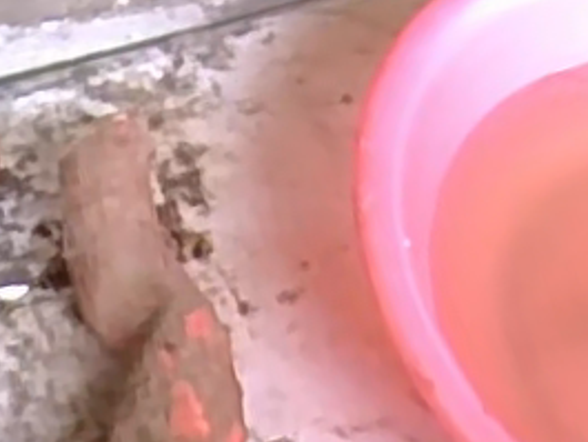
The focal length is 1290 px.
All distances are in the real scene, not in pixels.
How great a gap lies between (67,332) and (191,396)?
4.21 inches

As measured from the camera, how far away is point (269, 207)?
730mm

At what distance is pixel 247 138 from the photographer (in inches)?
29.93

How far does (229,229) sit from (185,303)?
0.100m

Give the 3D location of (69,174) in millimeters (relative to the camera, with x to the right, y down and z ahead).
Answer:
(-113, -23, 648)

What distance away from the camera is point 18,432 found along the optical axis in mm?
625

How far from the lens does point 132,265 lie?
2.084 ft

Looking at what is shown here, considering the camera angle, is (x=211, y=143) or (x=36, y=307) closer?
(x=36, y=307)

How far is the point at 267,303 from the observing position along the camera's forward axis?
0.692m

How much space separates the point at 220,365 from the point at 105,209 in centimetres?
10.1

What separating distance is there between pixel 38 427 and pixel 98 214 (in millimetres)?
108

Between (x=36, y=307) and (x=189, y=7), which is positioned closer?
(x=36, y=307)

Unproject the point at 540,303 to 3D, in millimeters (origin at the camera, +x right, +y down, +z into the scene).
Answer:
(125, 41, 682)

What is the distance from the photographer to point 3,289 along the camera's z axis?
67.4 cm

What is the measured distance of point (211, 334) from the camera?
61.5 centimetres

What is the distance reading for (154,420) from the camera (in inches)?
22.75

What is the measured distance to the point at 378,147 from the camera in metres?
0.608

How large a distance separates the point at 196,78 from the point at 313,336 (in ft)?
0.617

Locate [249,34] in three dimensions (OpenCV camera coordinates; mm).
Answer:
(-28, -116, 805)

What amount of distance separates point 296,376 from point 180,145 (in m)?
0.162
